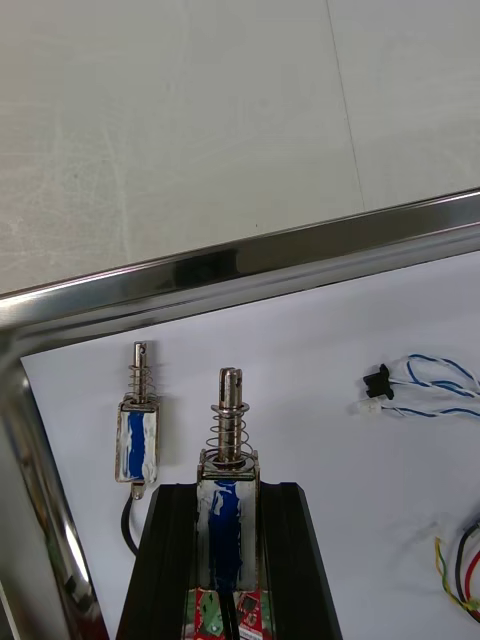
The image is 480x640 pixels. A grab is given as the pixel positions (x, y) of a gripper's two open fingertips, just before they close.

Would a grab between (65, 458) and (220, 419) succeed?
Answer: Yes

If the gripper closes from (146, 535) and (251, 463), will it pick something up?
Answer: No

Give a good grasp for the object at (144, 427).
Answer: [[94, 417], [189, 417]]

